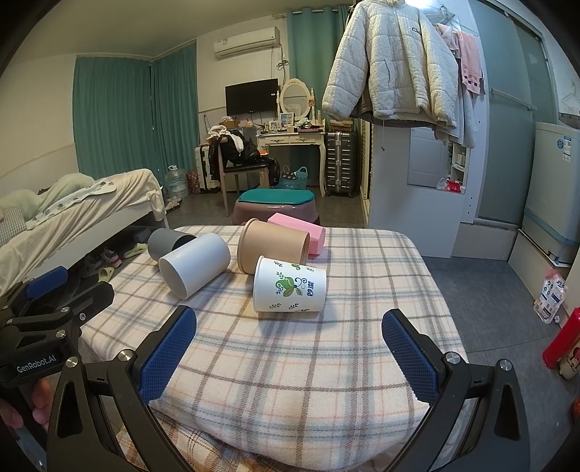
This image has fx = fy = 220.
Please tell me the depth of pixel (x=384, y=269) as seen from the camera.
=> About 0.34 m.
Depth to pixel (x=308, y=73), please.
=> About 2.11 m.
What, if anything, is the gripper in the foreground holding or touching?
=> The gripper's jaws are open and holding nothing.
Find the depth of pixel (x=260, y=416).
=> About 0.16 m.
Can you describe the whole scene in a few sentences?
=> A round table with a plaid cloth stands in a lived-in room, with several cups lying on their sides on top. Behind it are a bed, green curtains, a desk with a mirror and a suitcase. A pale puffy jacket hangs at the upper right.
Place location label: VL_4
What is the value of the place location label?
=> VL_4
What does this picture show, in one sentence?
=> It shows black gripper jaws in front of a cloth-covered table with cups tipped over on it, inside a bedroom.
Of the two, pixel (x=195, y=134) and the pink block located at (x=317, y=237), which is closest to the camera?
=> The pink block located at (x=317, y=237).
